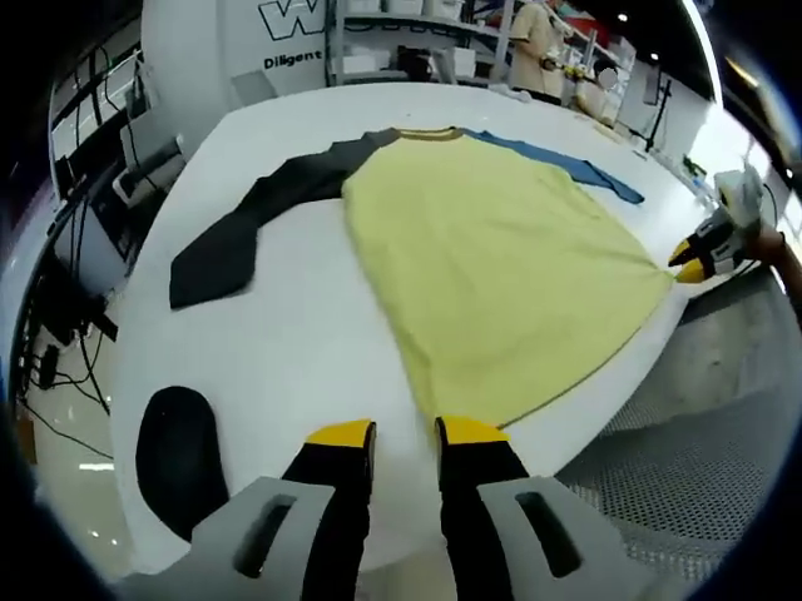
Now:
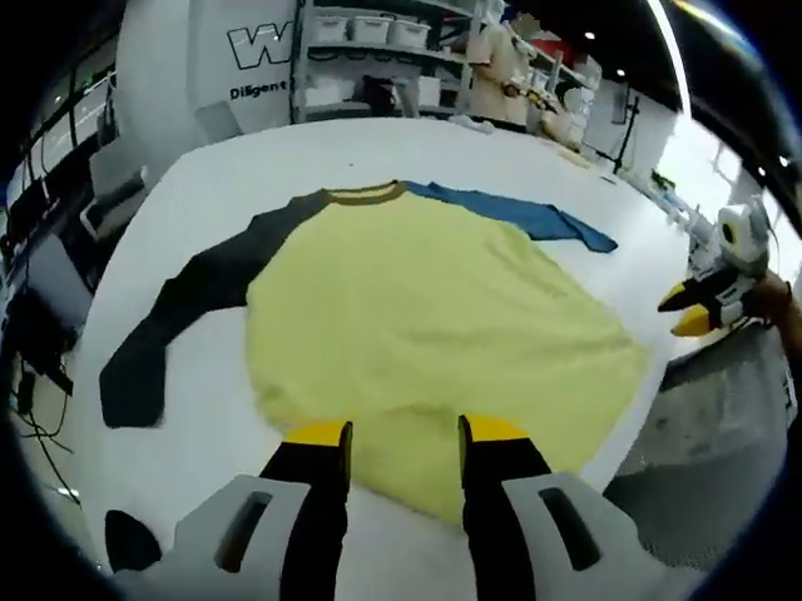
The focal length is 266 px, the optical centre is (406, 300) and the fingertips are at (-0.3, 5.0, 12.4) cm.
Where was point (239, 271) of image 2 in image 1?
[330, 174]
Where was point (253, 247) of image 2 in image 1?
[338, 162]
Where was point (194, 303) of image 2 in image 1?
[286, 197]
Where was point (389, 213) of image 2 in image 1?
[450, 149]
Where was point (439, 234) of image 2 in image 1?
[497, 165]
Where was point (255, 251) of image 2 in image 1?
[341, 163]
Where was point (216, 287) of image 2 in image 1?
[308, 185]
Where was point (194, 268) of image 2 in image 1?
[288, 169]
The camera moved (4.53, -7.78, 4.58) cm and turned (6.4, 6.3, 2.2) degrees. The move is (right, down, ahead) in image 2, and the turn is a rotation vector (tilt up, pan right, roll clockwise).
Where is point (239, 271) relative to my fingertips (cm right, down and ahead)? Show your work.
Same point in image 1: (330, 174)
Lens distortion: too large to triangulate
Depth by eye ~ 22.3 cm
Right of the camera ~ -16.3 cm
Down from the camera ~ -2.8 cm
From the fingertips = (right, down, depth) - fingertips = (-16.3, -2.8, 22.3) - (-0.3, 5.0, 12.4) = (-16.0, -7.8, 9.9) cm
Between the fingers? no
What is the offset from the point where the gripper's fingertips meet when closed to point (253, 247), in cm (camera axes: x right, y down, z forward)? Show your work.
Same point in image 1: (338, 162)
Lens distortion: too large to triangulate
Depth by eye ~ 25.1 cm
Right of the camera ~ -16.6 cm
Down from the camera ~ -5.7 cm
From the fingertips = (right, down, depth) - fingertips = (-16.6, -5.7, 25.1) - (-0.3, 5.0, 12.4) = (-16.3, -10.7, 12.7) cm
Between the fingers? no
